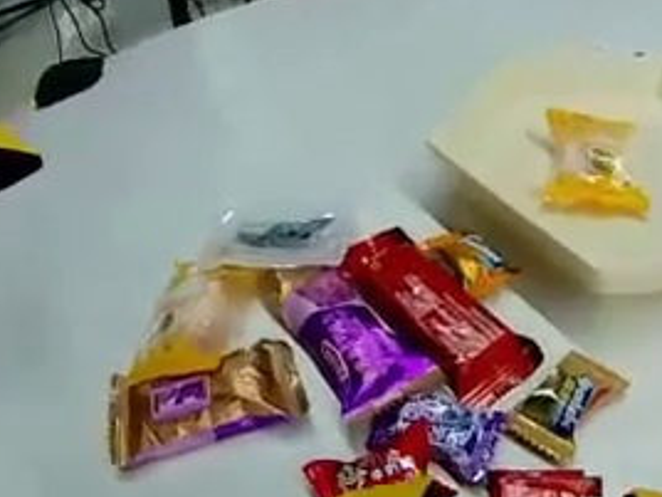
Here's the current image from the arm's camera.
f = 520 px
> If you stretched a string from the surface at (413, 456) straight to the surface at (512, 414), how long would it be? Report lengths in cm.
Estimated: 3.8 cm.
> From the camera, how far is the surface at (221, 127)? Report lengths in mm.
About 376 mm.
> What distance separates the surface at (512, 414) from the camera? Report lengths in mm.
Roughly 160 mm.
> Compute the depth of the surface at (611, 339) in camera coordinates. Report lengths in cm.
Roughly 17.7 cm from the viewpoint.
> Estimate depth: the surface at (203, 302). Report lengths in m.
It's about 0.212 m away.
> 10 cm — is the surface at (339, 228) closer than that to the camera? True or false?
False
